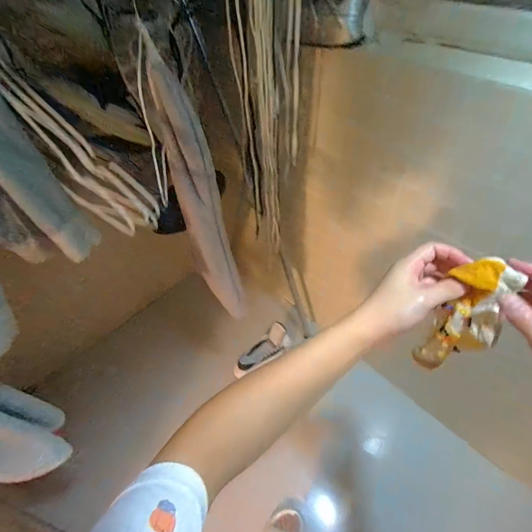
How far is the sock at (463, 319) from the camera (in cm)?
32.3
